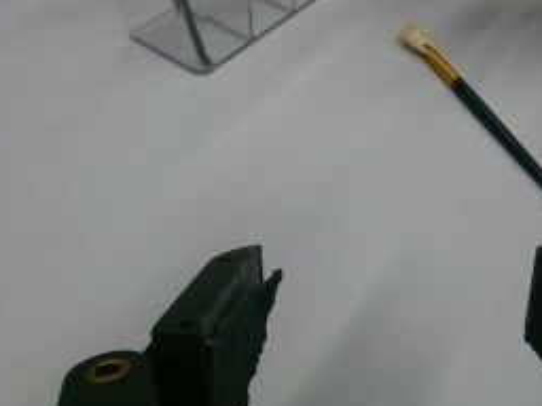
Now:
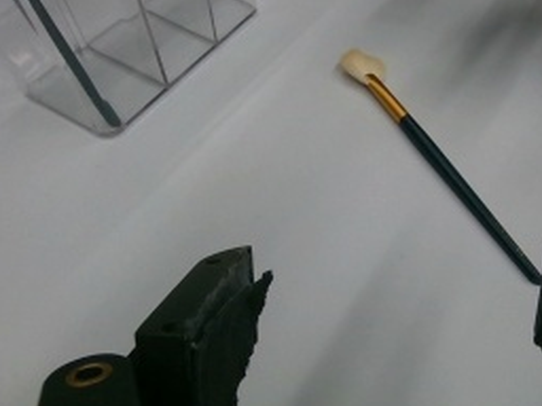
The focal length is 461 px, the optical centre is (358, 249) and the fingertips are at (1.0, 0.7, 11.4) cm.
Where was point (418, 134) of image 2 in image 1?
[470, 95]
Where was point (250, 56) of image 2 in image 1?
[322, 24]
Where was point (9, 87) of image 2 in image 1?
[117, 30]
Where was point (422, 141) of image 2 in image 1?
[472, 100]
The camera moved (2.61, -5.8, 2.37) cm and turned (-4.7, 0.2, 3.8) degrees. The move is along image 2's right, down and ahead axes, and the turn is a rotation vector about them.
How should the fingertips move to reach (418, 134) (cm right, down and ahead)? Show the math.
Match in image 1: (470, 95)
Lens distortion: small
Without the rotation = (470, 95) rotated by (4.7, -0.2, -3.8) degrees = (460, 44)
Shift in y = 44 - 134 = -90 px
Pixels from centre = 44 - 249 = -205 px
Depth = (focal length * move down - pixels from centre * move ahead) / shift = (461 * (-5.8) - (-205) * 2.37) / (-90) = (-2673.8 - (-485.85)) / (-90) = -2187.95 / (-90) = 24.3 cm
Right of the camera = (x - centre x) * depth / focal length = (418 - 358) * 24.3 / 461 = 3.2 cm
Down from the camera = (y - centre y) * depth / focal length = (134 - 249) * 24.3 / 461 = -6.1 cm
From the fingertips = (right, down, depth) - fingertips = (3.2, -6.1, 24.3) - (1.0, 0.7, 11.4) = (2.2, -6.8, 12.9) cm
Between the fingers? no
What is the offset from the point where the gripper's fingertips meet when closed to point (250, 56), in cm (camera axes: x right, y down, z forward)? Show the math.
Match in image 1: (322, 24)
Lens distortion: small
Without the rotation = (322, 24) rotated by (4.7, -0.2, -3.8) degrees = (302, -22)
Shift in y = -22 - 56 = -78 px
Pixels from centre = -22 - 249 = -271 px
Depth = (focal length * move down - pixels from centre * move ahead) / shift = (461 * (-5.8) - (-271) * 2.37) / (-78) = (-2673.8 - (-642.27)) / (-78) = -2031.53 / (-78) = 26.0 cm
Right of the camera = (x - centre x) * depth / focal length = (250 - 358) * 26.0 / 461 = -6.1 cm
Down from the camera = (y - centre y) * depth / focal length = (56 - 249) * 26.0 / 461 = -10.9 cm
From the fingertips = (right, down, depth) - fingertips = (-6.1, -10.9, 26.0) - (1.0, 0.7, 11.4) = (-7.1, -11.6, 14.6) cm
Between the fingers? no
